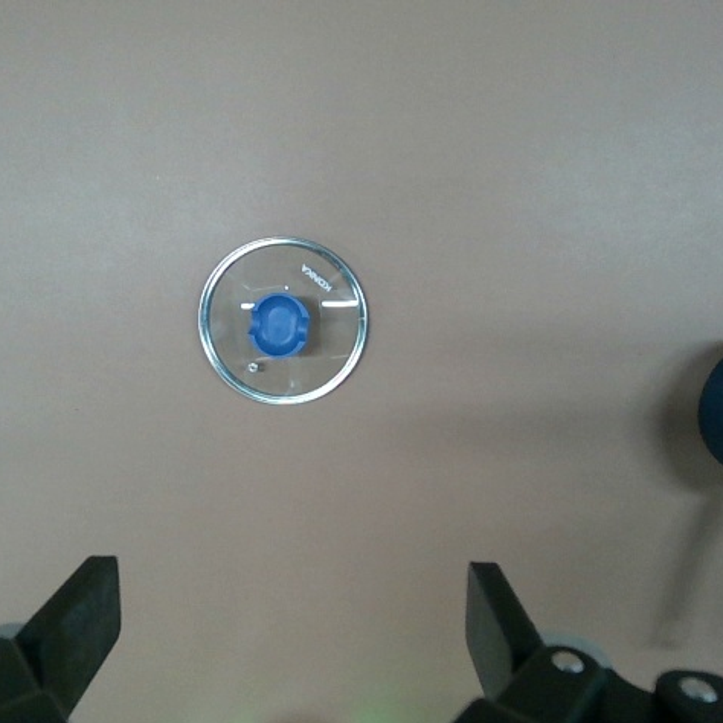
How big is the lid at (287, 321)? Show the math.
Actual size ≈ 17.3 cm
Endpoints: (199, 321), (366, 321)
Apparent size = 366 - 199 = 167 px
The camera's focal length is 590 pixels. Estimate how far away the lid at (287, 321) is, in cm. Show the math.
Depth = focal length * actual size / apparent size = 590 * 17.3 / 167 = 61.1 cm
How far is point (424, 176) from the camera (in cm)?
58.6
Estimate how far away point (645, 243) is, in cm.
59.2
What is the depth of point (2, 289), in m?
0.613
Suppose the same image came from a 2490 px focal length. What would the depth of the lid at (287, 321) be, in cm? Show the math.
Depth = focal length * actual size / apparent size = 2490 * 17.3 / 167 = 257.9 cm
